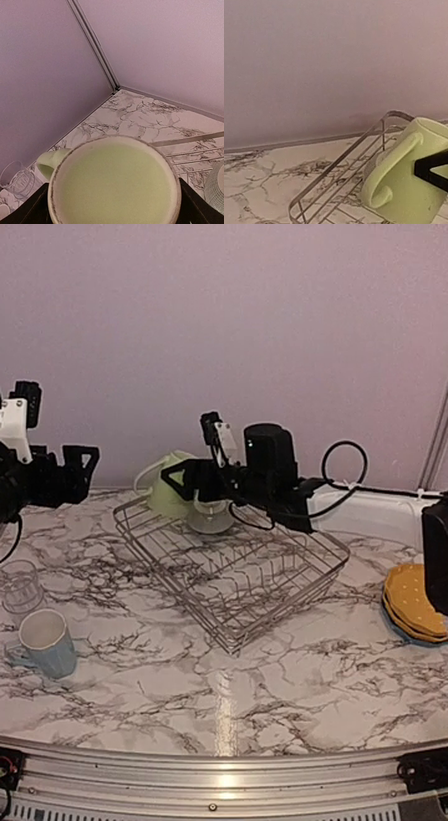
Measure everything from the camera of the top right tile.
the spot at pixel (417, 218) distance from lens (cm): 31
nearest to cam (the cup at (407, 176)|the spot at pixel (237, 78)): cup at (407, 176)
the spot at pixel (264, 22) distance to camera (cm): 52
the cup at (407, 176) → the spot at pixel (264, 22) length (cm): 37
